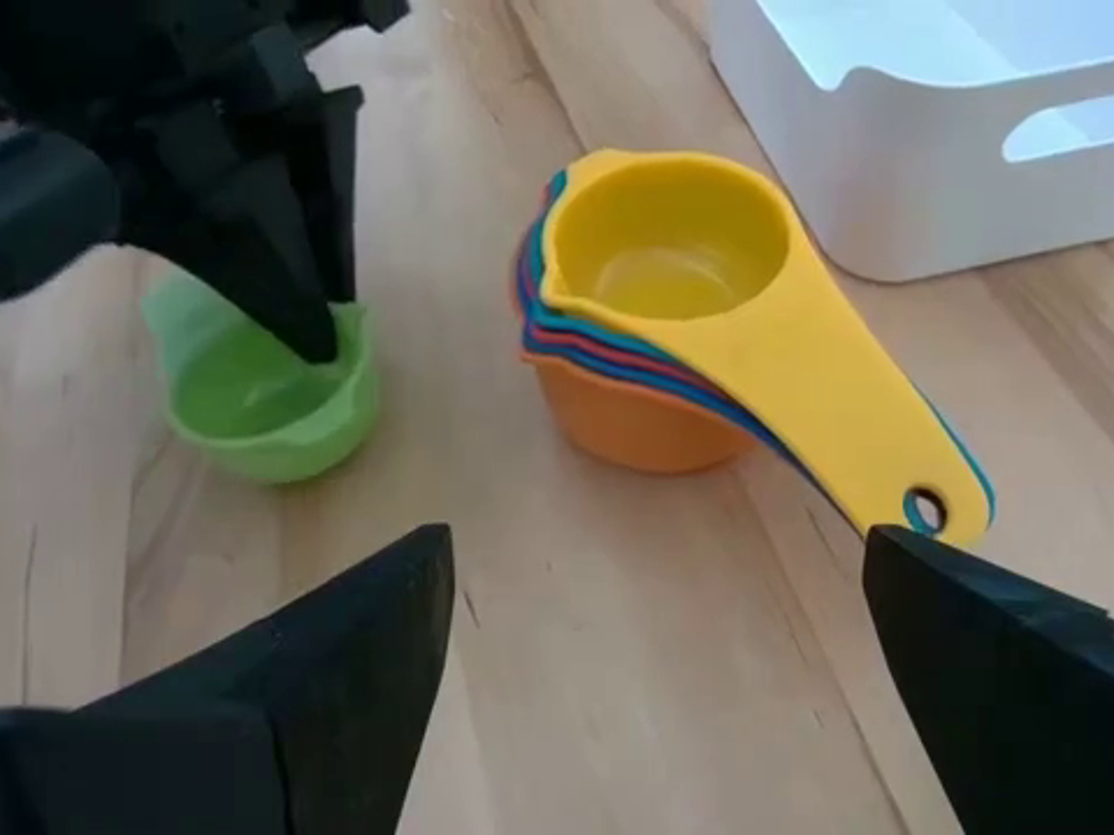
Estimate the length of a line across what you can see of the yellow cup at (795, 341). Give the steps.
True span ≈ 13.0 cm
Edges: (567, 176), (980, 475)
Span in the image = √((980 - 567)² + (475 - 176)²) = 510 px
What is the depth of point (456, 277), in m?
0.29
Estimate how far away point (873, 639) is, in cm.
20.2
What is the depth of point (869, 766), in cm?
18.5
